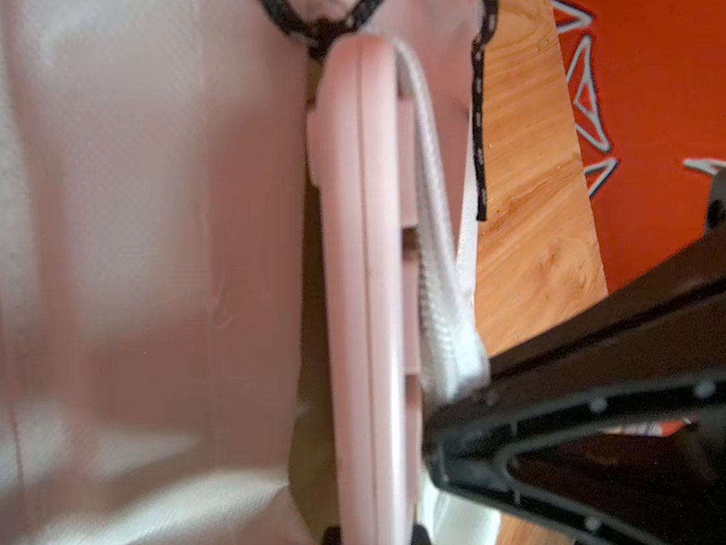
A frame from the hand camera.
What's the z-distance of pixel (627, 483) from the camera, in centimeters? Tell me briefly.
From where the picture was taken, pixel (627, 483) is about 9.1 cm away.
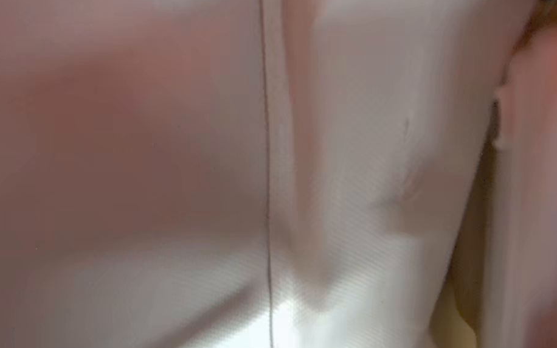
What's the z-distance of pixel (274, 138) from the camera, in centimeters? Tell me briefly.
From where the picture was taken, pixel (274, 138) is about 9.7 cm away.
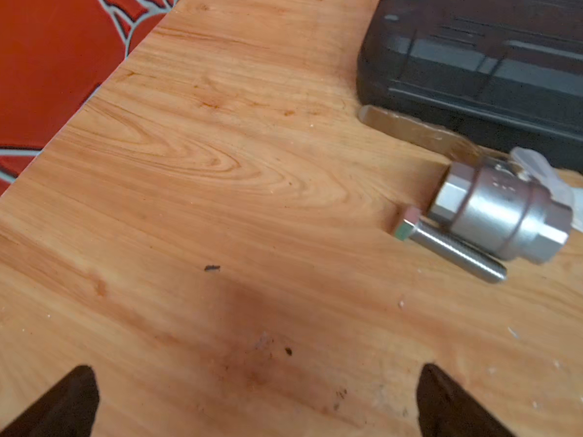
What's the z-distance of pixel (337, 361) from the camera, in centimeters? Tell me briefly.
From where the picture was taken, pixel (337, 361) is about 19.3 cm away.
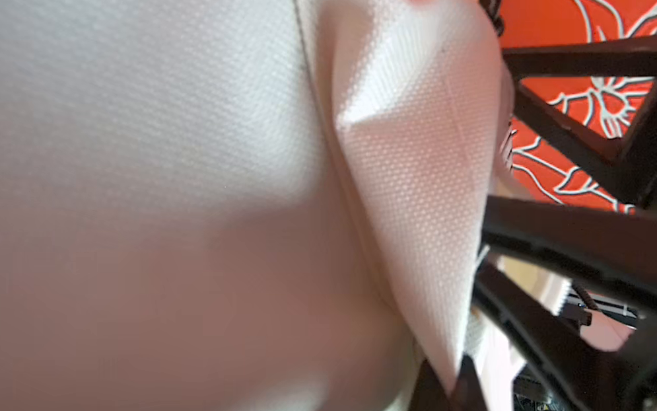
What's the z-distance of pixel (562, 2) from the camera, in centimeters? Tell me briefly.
From where the picture was taken, pixel (562, 2) is about 49.6 cm away.
